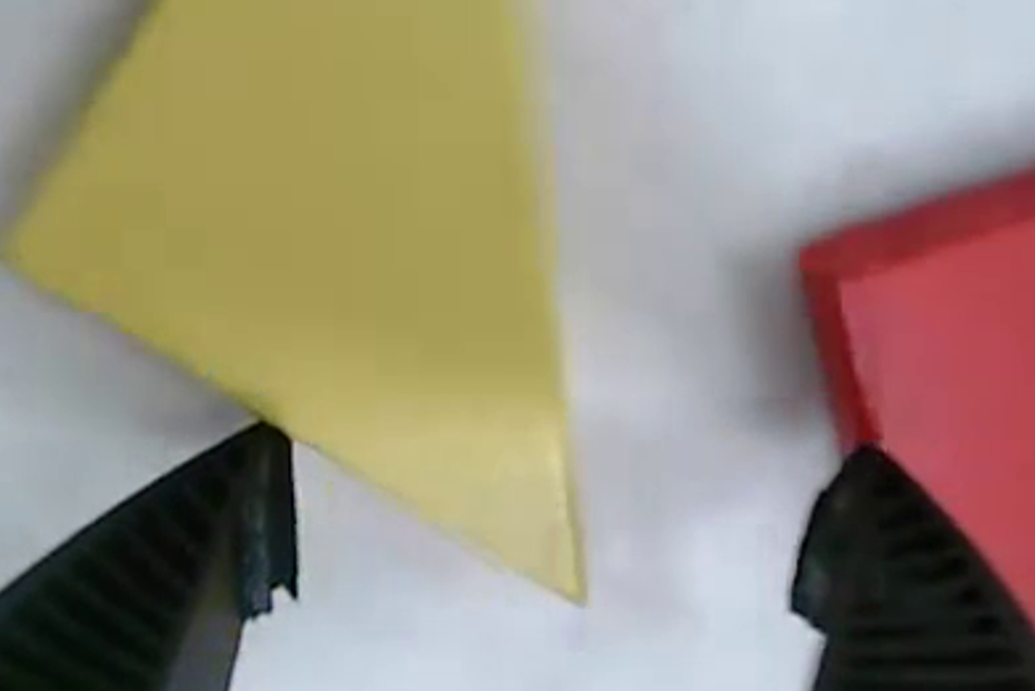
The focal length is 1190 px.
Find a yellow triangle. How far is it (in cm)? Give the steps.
Pixel: (334, 181)
Opposite edges: (36, 176), (537, 133)
Size in the image = sqrt((537 - 36)^2 + (176 - 133)^2) = 503 px
Physical size: about 4.5 cm
Depth = focal length * physical size / size in the image = 1190 * 4.5 / 503 = 10.6 cm
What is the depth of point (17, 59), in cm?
10.5
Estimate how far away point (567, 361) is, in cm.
11.7
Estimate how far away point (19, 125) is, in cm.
10.7
